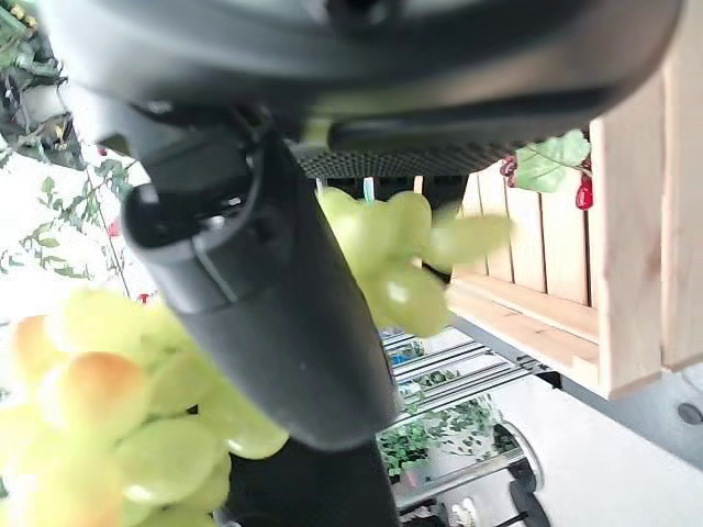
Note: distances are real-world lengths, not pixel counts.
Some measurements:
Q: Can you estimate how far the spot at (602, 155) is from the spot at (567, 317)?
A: 200 mm
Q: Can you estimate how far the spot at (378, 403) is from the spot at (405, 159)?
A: 65 mm
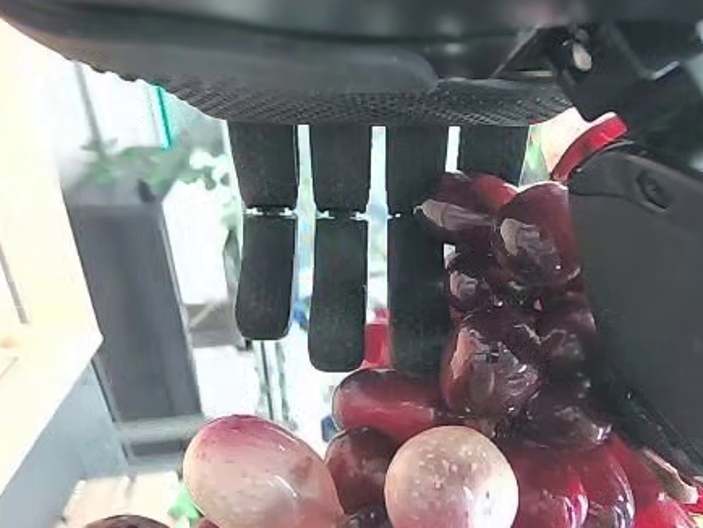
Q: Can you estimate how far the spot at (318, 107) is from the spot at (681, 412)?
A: 62 mm
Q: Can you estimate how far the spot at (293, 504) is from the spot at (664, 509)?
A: 59 mm
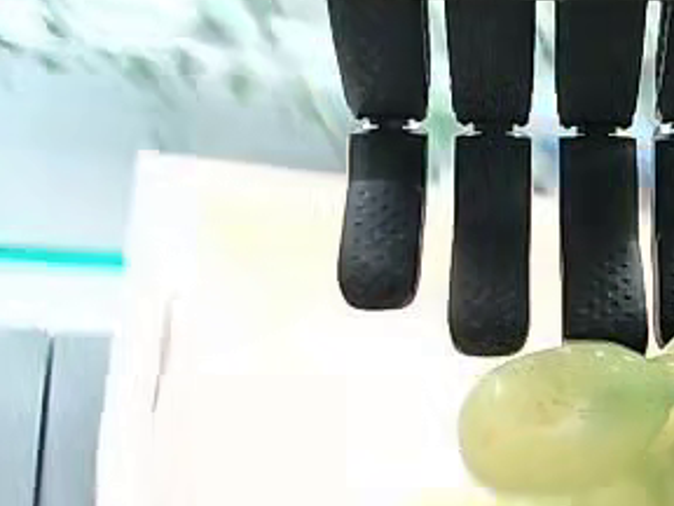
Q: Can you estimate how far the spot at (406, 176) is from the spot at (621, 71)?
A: 48 mm
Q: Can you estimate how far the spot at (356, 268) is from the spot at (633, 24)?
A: 69 mm
